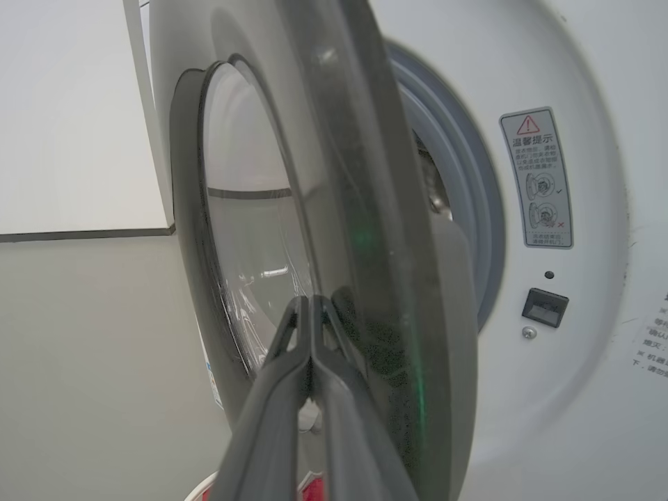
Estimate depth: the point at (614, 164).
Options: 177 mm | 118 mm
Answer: 177 mm
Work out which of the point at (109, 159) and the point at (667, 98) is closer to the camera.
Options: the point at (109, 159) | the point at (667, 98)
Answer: the point at (667, 98)
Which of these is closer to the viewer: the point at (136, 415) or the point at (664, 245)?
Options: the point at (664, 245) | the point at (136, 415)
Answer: the point at (664, 245)
